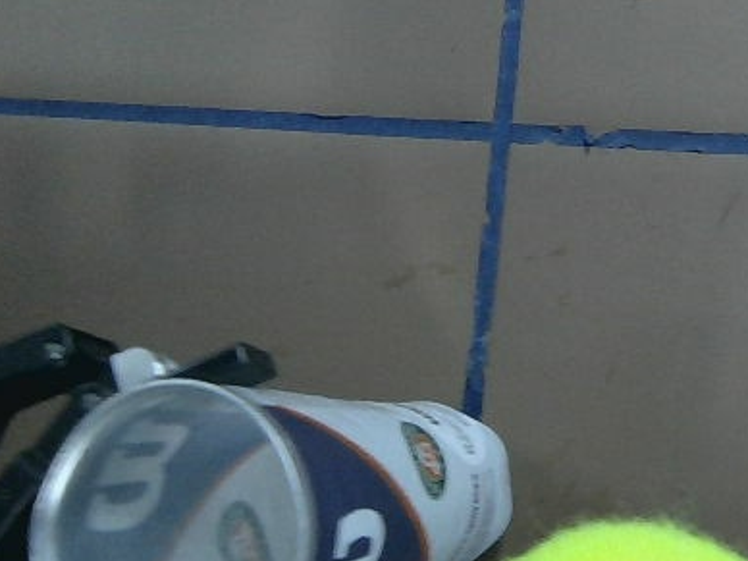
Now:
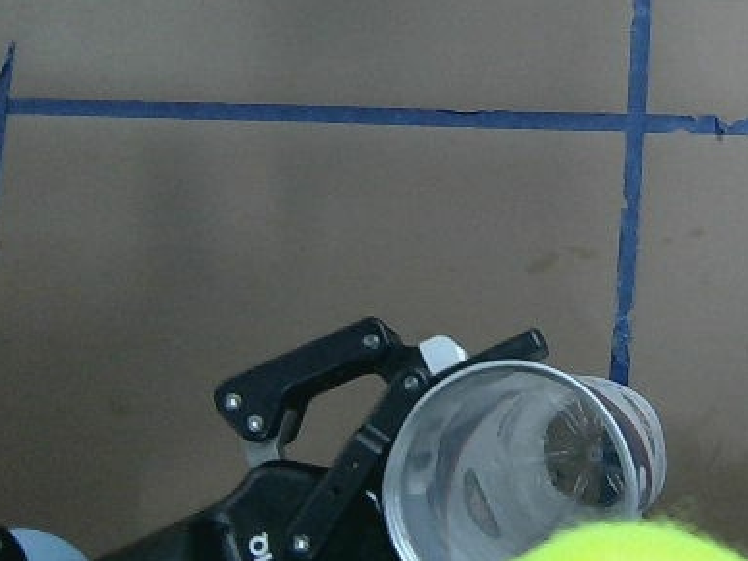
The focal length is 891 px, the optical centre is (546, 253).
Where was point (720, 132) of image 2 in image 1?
[587, 144]
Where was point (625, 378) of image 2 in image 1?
[478, 405]
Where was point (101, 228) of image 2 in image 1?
out of view
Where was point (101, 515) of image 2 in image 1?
out of view
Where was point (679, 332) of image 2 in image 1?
[536, 357]
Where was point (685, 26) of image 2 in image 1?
[557, 31]
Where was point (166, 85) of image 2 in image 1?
[31, 82]
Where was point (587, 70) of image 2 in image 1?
[454, 75]
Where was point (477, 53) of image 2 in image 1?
[343, 55]
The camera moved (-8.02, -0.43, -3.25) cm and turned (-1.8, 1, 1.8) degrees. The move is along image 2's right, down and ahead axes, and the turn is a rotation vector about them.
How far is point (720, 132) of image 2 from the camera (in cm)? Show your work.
In image 1: (587, 144)
Lens distortion: small
Corrected for the turn = (587, 144) rotated by (1.8, -1, -1.8) degrees = (568, 115)
Shift in x = 568 - 720 = -152 px
Pixels from centre = 568 - 546 = 22 px
Depth = (focal length · move right - pixels from centre · move ahead) / shift = (891 · (-8.02) - 22 · (-3.25)) / (-152) = (-7145.82 - (-71.5)) / (-152) = -7074.32 / (-152) = 46.5 cm
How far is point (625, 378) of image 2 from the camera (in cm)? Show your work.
In image 1: (478, 405)
Lens distortion: small
Corrected for the turn = (478, 405) rotated by (1.8, -1, -1.8) degrees = (467, 379)
Shift in x = 467 - 625 = -158 px
Pixels from centre = 467 - 546 = -79 px
Depth = (focal length · move right - pixels from centre · move ahead) / shift = (891 · (-8.02) - (-79) · (-3.25)) / (-158) = (-7145.82 - 256.75) / (-158) = -7402.57 / (-158) = 46.9 cm
